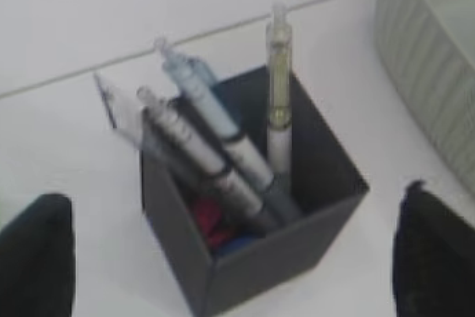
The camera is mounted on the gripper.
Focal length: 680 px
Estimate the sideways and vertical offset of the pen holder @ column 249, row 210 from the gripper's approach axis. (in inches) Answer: 0.4 inches right, 4.1 inches down.
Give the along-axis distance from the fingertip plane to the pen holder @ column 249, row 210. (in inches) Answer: 6.6 inches forward.
